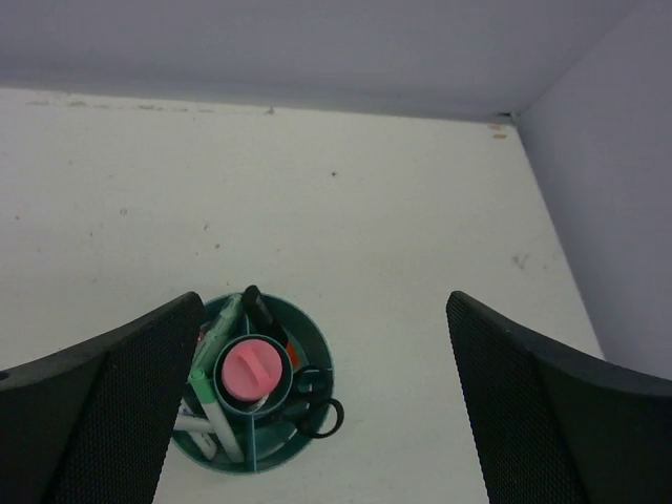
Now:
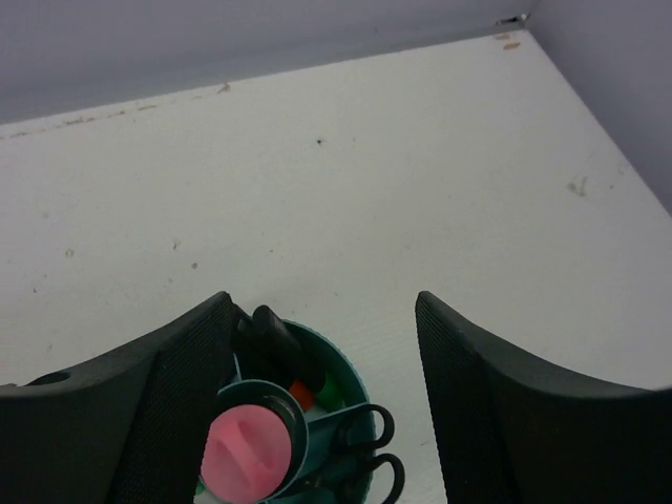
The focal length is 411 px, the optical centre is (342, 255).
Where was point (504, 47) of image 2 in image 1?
[493, 136]
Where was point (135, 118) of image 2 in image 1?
[195, 117]
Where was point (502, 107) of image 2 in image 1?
[479, 184]
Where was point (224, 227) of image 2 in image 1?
[246, 221]
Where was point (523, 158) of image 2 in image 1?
[485, 227]
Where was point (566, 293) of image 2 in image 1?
hidden
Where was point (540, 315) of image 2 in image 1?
hidden
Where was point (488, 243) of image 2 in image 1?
[442, 285]
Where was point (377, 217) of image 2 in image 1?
[363, 245]
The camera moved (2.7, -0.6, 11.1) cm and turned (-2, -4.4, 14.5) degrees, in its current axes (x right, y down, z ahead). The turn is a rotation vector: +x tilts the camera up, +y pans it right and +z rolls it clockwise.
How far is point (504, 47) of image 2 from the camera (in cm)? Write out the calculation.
Match in image 1: (493, 136)
Lens distortion: small
Without the rotation = (493, 136) rotated by (2, 4.4, -14.5) degrees = (493, 77)
Disparity in y = 77 − 47 = 30 px
Pixels from centre = 77 − 255 = -178 px
Depth = (focal length × move down − pixels from centre × move ahead) ÷ disparity = (411 × (-0.6) − (-178) × 11.1) ÷ 30 = (-246.6 − (-1975.8)) ÷ 30 = 1729.2 ÷ 30 = 57.6 cm
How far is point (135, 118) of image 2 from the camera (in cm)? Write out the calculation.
Match in image 1: (195, 117)
Lens distortion: small
Without the rotation = (195, 117) rotated by (2, 4.4, -14.5) degrees = (197, 142)
Disparity in x = 197 − 135 = 62 px
Pixels from centre = 197 − 342 = -145 px
Depth = (focal length × move right − pixels from centre × move ahead) ÷ disparity = (411 × 2.7 − (-145) × 11.1) ÷ 62 = (1109.7 − (-1609.5)) ÷ 62 = 2719.2 ÷ 62 = 43.9 cm
